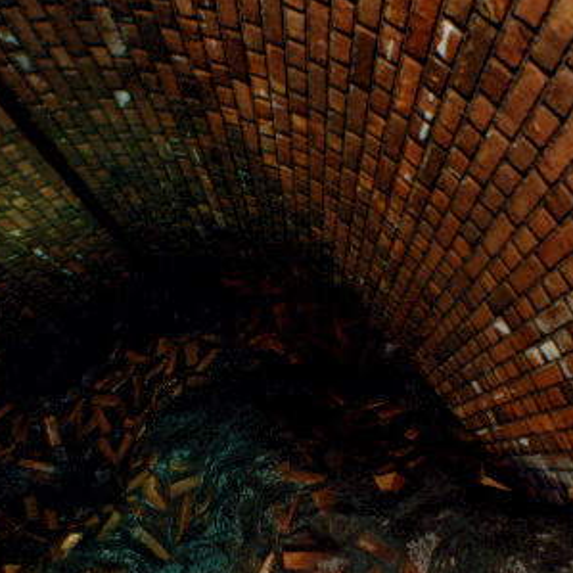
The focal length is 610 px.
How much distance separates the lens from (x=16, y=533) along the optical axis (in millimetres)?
4245

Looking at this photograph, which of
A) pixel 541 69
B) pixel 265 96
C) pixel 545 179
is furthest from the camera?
pixel 265 96

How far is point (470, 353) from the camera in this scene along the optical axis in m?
3.33

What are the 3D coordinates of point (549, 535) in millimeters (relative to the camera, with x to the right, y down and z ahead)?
(971, 932, 2202)

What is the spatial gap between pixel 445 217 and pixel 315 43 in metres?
0.87

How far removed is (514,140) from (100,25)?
1756mm

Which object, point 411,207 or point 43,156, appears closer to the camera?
point 411,207

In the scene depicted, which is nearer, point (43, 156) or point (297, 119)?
point (297, 119)

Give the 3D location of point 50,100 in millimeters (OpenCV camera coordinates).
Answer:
(-1195, -900, 3234)

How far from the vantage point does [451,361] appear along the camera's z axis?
3.71 meters

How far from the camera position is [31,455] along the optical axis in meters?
4.88

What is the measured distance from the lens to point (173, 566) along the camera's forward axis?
10.8ft

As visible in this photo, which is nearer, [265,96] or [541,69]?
[541,69]

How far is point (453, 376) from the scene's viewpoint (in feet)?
12.5

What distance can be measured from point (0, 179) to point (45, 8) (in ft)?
3.82

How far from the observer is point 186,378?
15.6ft

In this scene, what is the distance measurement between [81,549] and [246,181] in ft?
8.14

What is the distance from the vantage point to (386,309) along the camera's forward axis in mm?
4339

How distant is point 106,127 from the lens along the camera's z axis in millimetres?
3486

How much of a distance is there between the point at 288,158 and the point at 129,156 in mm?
1050

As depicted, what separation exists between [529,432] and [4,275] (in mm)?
3852

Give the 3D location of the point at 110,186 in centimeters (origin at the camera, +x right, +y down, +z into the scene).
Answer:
(-116, -61, 413)

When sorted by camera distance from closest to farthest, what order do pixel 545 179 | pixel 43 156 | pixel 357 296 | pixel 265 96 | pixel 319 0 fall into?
pixel 545 179 → pixel 319 0 → pixel 265 96 → pixel 43 156 → pixel 357 296
